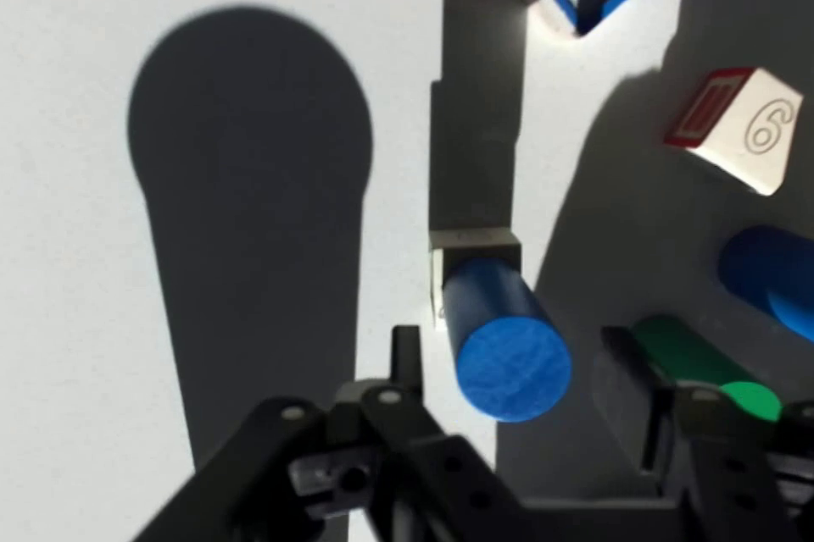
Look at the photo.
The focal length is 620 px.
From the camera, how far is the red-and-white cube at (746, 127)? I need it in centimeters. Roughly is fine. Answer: 20 centimeters
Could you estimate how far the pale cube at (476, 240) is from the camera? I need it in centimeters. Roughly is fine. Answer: 22 centimeters
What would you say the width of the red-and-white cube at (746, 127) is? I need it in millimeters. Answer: 34 millimeters
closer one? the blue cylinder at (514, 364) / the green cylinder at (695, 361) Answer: The blue cylinder
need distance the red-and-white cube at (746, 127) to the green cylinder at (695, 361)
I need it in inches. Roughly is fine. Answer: 3 inches
